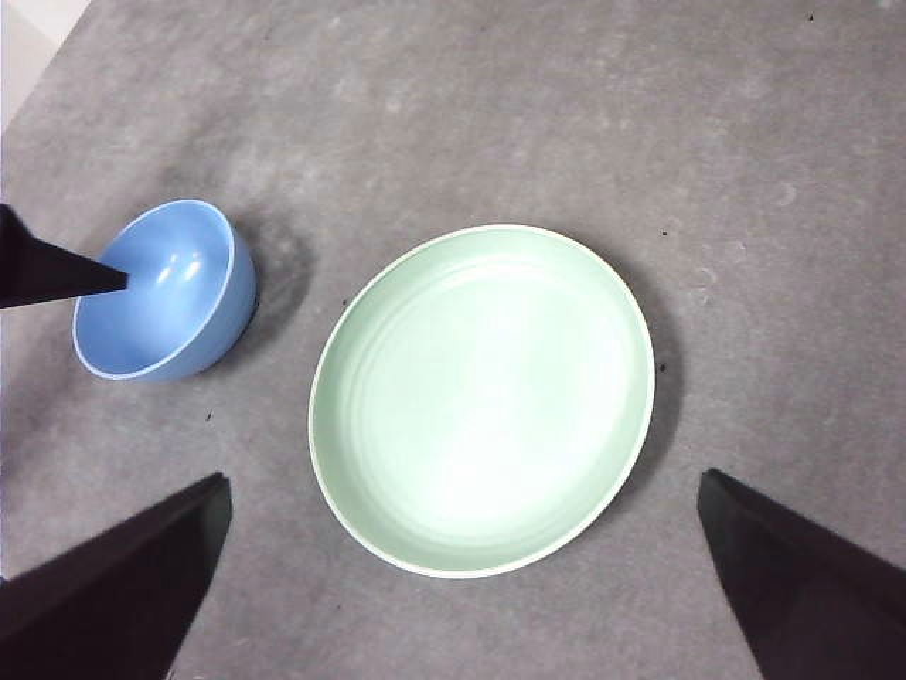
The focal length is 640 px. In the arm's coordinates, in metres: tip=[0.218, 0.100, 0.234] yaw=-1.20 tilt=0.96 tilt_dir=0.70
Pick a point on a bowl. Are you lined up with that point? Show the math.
Bowl: at (155, 289)
Going straight down, the gripper lands at: (657, 615)
Error right in the picture ≈ -0.332 m
Error up in the picture ≈ 0.235 m
Picture right, in the arm's axes = (cos(yaw), sin(yaw)) = (cos(-1.20), sin(-1.20)) = (0.362, -0.932)
Picture up, in the arm's axes = (-sin(yaw), cos(yaw)) = (0.932, 0.362)
Move = error right × picture right + error up × picture up = -0.332 × (0.362, -0.932) + 0.235 × (0.932, 0.362) = (0.099, 0.394) m
Goal = tip + move = (0.218, 0.100) + (0.099, 0.394) = (0.317, 0.494) m
Distance to move = √(0.099² + 0.394²) = 0.406 m
Lined up (within 0.02 m)? 0.406 ≥ 0.02, so no
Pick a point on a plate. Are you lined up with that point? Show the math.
Plate: at (483, 398)
Going straight down, the gripper lands at: (657, 615)
Error right in the picture ≈ -0.078 m
Error up in the picture ≈ 0.114 m
Picture right, in the arm's axes = (cos(yaw), sin(yaw)) = (cos(-1.20), sin(-1.20)) = (0.362, -0.932)
Picture up, in the arm's axes = (-sin(yaw), cos(yaw)) = (0.932, 0.362)
Move = error right × picture right + error up × picture up = -0.078 × (0.362, -0.932) + 0.114 × (0.932, 0.362) = (0.078, 0.114) m
Goal = tip + move = (0.218, 0.100) + (0.078, 0.114) = (0.296, 0.214) m
Distance to move = √(0.078² + 0.114²) = 0.138 m
Lined up (within 0.02 m)? 0.138 ≥ 0.02, so no
